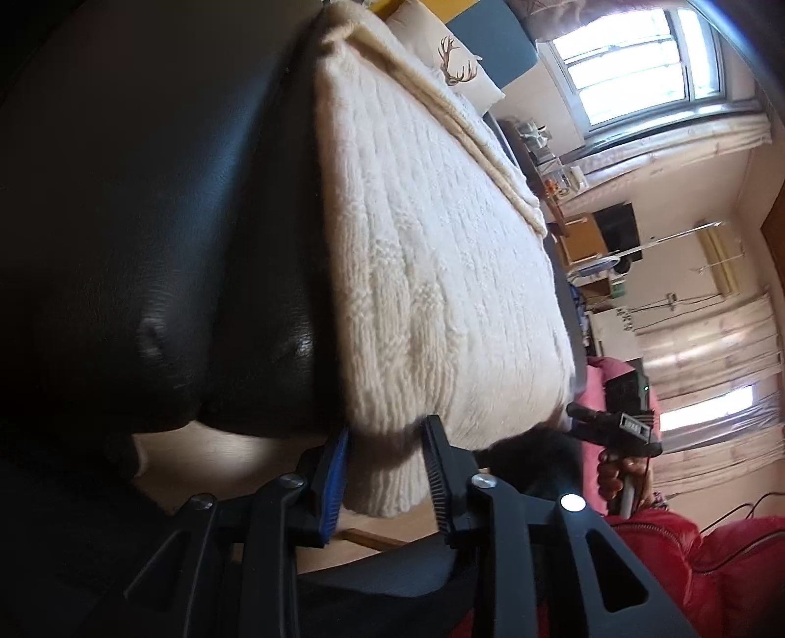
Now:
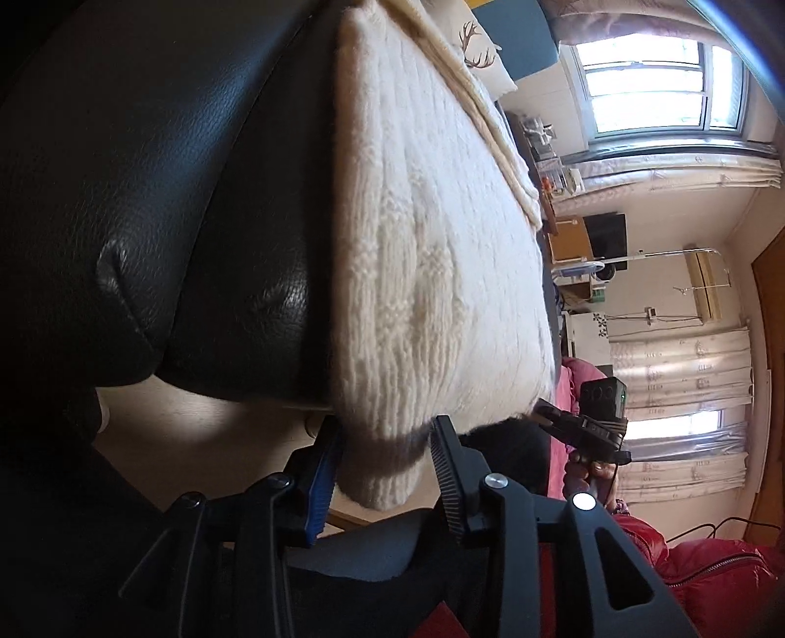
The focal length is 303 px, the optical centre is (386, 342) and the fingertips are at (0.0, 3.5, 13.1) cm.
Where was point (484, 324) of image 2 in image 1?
[486, 345]
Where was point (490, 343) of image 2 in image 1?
[495, 362]
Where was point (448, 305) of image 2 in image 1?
[442, 336]
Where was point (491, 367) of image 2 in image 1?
[501, 384]
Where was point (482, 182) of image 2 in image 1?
[475, 205]
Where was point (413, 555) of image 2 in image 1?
[449, 571]
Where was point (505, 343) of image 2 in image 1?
[514, 358]
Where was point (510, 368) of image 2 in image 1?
[524, 381]
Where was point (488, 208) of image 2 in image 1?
[485, 230]
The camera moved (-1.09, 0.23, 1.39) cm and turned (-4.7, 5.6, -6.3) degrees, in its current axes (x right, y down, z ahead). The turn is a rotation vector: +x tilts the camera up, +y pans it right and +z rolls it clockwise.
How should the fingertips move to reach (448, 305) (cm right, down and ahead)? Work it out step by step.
Match in image 1: (442, 336)
Lens distortion: small
Corrected for the turn = (442, 336) rotated by (4.7, -5.6, 6.3) degrees = (414, 316)
Disparity in x = 414 - 448 = -34 px
Pixels from centre = 414 - 386 = 28 px
Depth = (focal length × move right - pixels from centre × move ahead) / disparity = (303 × (-1.09) - 28 × 1.39) / (-34) = (-330.27 - 38.92) / (-34) = -369.19 / (-34) = 10.9 cm
Right of the camera = (x - centre x) × depth / focal length = (448 - 386) × 10.9 / 303 = 2.2 cm
Down from the camera = (y - centre y) × depth / focal length = (305 - 342) × 10.9 / 303 = -1.3 cm
From the fingertips = (right, down, depth) - fingertips = (2.2, -1.3, 10.9) - (0.0, 3.5, 13.1) = (2.2, -4.8, -2.2) cm
Between the fingers? no
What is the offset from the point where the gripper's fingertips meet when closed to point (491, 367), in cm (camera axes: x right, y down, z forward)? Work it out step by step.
Match in image 1: (501, 384)
Lens distortion: too large to triangulate
Depth ≈ 18.4 cm
Right of the camera ≈ 6.7 cm
Down from the camera ≈ 1.6 cm
From the fingertips = (right, down, depth) - fingertips = (6.7, 1.6, 18.4) - (0.0, 3.5, 13.1) = (6.7, -1.9, 5.3) cm
Between the fingers? no
